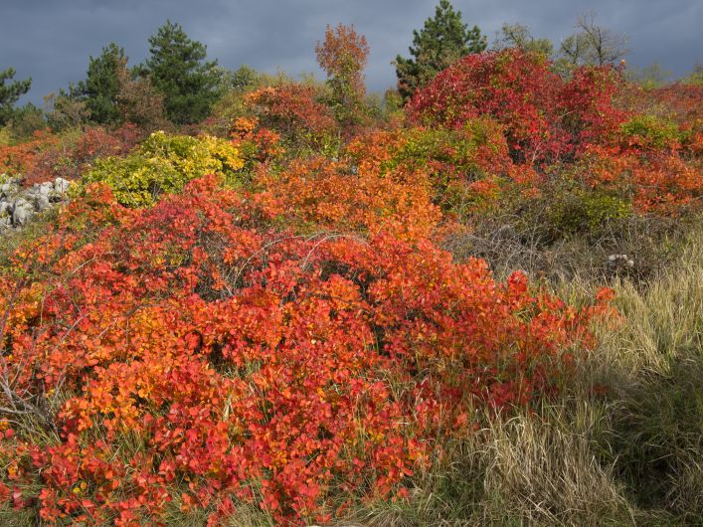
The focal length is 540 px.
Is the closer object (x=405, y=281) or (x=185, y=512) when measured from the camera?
(x=185, y=512)

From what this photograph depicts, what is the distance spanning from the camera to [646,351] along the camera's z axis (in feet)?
12.7

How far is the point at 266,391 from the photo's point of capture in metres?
3.86

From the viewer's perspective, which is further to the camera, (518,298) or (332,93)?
(332,93)

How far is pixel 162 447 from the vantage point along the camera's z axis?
10.4 feet

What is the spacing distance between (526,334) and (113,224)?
615cm

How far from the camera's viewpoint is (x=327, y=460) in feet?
10.5

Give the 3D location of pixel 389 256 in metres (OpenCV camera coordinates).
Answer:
(0.34, -0.07, 4.90)

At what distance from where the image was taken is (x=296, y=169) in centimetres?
894

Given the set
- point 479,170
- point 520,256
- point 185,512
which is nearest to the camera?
point 185,512

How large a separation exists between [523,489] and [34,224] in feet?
29.0

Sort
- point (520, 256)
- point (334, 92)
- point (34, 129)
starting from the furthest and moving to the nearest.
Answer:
point (34, 129), point (334, 92), point (520, 256)

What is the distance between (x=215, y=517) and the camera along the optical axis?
2975 millimetres

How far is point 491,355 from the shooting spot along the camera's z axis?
390cm

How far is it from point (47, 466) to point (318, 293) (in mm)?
2250

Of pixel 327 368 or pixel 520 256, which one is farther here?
pixel 520 256

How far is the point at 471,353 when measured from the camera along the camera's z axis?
12.8 ft

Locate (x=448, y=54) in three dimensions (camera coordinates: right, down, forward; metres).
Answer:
(4.51, -9.69, 25.03)

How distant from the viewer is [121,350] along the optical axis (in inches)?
159

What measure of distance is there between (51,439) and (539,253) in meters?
5.13

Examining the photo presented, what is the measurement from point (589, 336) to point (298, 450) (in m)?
2.32

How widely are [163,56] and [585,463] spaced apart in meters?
28.3

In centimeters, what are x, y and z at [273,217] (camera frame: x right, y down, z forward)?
(-91, -54, 633)
